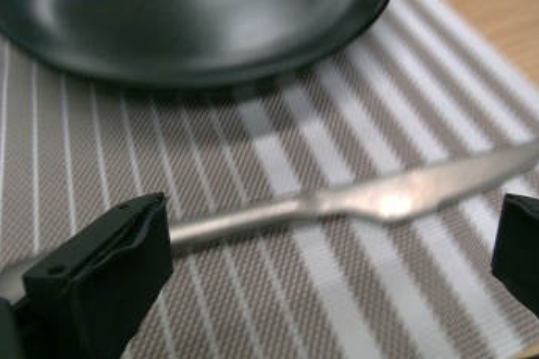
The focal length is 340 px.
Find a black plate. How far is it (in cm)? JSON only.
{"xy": [144, 42], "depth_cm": 17.5}
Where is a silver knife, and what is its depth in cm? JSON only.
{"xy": [403, 195], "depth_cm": 13.9}
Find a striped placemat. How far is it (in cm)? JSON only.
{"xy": [336, 295], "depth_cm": 11.8}
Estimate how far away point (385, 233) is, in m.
0.13
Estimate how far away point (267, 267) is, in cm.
12.2
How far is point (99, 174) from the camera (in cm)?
14.0
